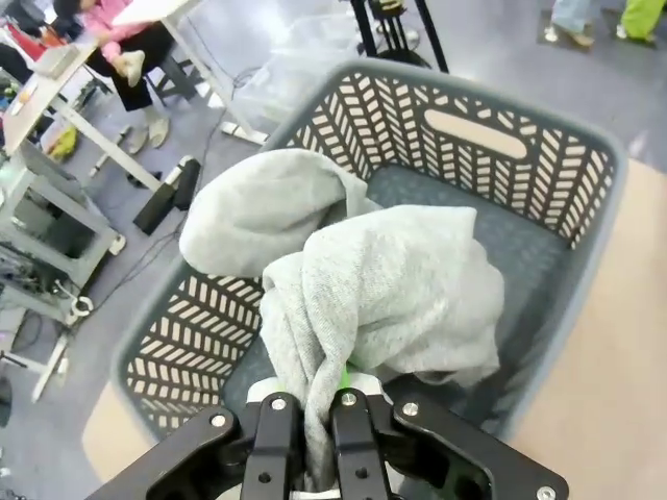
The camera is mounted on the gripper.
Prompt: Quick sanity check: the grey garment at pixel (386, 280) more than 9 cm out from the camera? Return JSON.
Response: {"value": true}

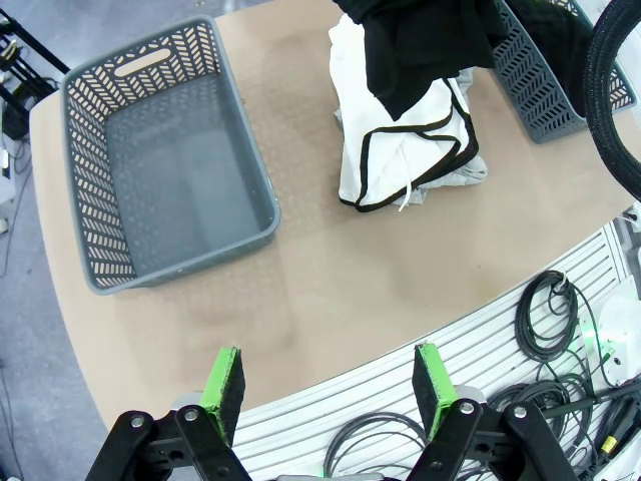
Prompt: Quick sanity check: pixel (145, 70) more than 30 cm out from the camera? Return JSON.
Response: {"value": true}

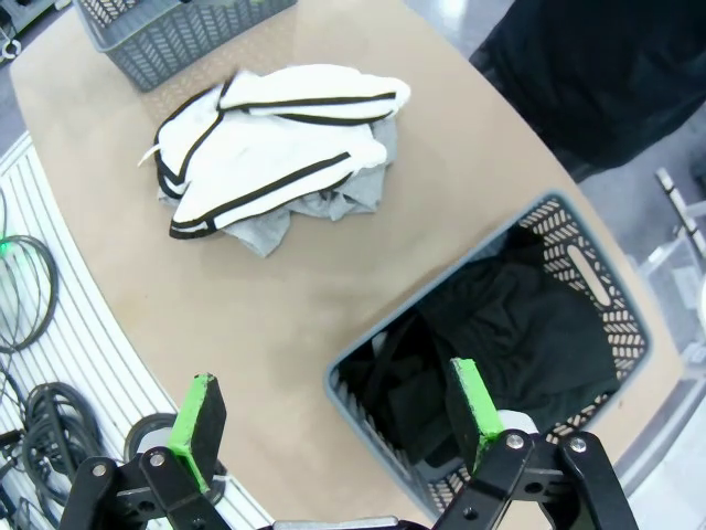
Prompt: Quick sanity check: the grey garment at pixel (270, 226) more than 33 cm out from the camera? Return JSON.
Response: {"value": true}

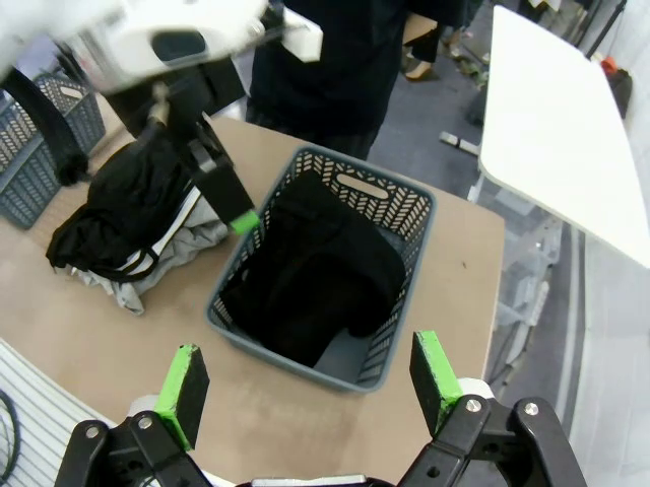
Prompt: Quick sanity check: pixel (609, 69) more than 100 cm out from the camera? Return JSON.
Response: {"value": true}

